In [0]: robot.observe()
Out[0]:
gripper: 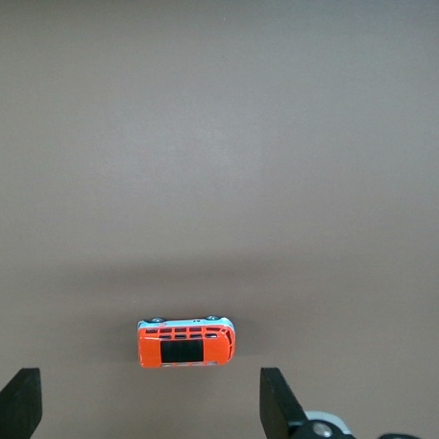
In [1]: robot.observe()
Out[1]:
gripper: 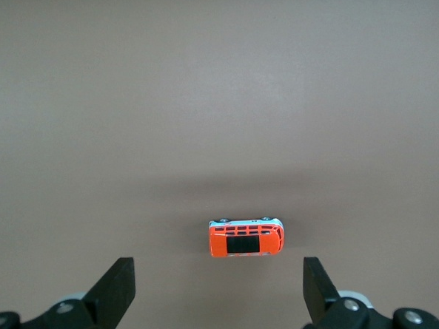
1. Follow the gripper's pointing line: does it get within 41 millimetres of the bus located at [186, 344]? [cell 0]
nope
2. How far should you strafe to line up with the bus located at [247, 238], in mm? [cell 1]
24 millimetres right
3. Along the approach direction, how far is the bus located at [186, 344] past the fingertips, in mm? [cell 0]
264 millimetres
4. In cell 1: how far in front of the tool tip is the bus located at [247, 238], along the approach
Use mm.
264 millimetres
